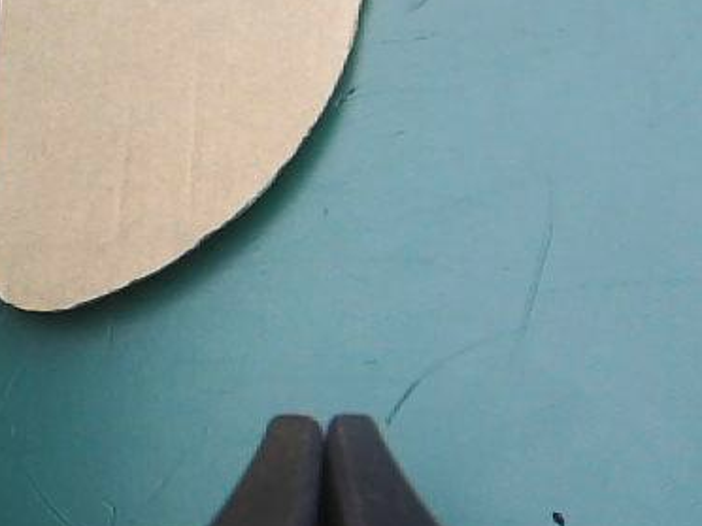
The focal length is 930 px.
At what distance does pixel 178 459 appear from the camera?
208 mm

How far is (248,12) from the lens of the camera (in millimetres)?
237

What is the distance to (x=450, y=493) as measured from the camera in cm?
20.7

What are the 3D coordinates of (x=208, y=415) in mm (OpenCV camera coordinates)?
(-32, 35, 211)

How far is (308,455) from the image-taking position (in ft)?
0.343

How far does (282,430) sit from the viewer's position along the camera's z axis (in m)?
0.112

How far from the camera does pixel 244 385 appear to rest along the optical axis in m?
0.213

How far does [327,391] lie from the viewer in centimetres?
21.2

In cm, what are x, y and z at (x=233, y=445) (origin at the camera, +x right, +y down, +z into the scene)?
(-2.6, 4.1, 20.9)

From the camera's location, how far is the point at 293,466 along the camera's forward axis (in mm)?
102

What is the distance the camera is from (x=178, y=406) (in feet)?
0.693
